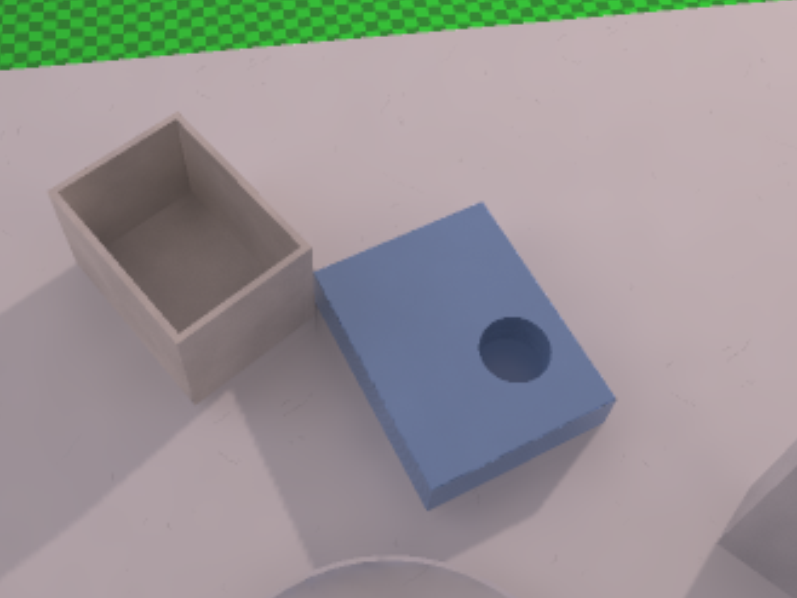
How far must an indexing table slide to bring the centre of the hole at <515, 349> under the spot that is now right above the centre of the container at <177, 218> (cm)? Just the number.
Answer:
14.0
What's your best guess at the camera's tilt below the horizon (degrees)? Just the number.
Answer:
61
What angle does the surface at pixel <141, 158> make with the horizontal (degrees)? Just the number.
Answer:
89
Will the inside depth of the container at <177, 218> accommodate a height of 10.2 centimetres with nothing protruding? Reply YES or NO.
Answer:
NO
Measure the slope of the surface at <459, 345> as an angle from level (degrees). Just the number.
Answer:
0
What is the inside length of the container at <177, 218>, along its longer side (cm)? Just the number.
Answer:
8.3
